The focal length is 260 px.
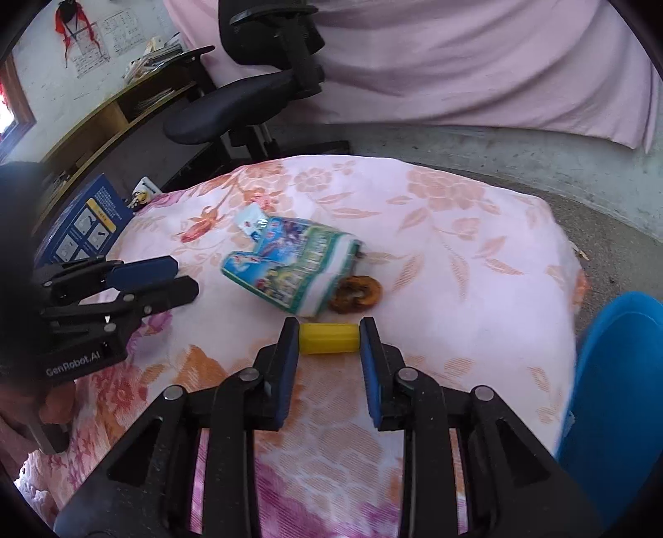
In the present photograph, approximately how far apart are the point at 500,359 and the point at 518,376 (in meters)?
0.01

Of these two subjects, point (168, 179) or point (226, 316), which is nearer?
point (226, 316)

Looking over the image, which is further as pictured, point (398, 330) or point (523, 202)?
point (523, 202)

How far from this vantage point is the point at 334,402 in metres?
0.10

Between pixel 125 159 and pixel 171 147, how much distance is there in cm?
28.0

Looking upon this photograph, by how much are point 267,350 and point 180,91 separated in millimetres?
1091

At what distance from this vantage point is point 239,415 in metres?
0.06

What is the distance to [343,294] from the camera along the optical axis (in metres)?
0.14

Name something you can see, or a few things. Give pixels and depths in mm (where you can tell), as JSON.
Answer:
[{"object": "worktop", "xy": [477, 265], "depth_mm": 131}, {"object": "brown ring", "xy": [357, 294]}, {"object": "blue bin", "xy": [613, 397]}, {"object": "small yellow block", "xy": [330, 338], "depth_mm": 112}, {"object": "big wrapper", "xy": [290, 269], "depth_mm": 133}]

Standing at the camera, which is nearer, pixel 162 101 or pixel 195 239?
pixel 195 239

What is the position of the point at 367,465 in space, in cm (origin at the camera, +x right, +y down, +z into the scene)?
(1.6, 8.2, 7.8)

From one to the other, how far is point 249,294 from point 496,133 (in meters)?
0.97

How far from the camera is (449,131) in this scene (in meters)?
0.78

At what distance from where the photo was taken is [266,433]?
9.1 cm

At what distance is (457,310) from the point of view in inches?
4.68

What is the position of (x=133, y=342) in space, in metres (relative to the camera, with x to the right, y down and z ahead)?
(-0.128, 0.052, 0.127)

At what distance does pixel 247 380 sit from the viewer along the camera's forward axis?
70mm

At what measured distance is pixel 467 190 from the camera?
6.71 inches
